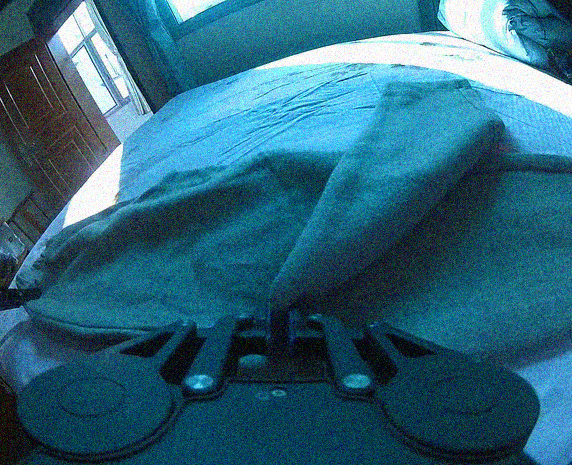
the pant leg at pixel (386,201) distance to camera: 15.7 centimeters
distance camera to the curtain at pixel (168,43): 122.0 centimeters
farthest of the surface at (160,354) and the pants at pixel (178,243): the pants at pixel (178,243)
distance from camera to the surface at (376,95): 34.4 centimeters
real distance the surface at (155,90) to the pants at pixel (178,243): 188.0 centimeters
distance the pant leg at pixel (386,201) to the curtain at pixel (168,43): 182.0 centimeters
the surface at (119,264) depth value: 25.1 centimeters
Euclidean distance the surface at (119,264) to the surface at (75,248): 14.5 centimeters
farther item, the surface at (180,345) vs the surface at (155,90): the surface at (155,90)
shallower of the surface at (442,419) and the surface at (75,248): the surface at (442,419)
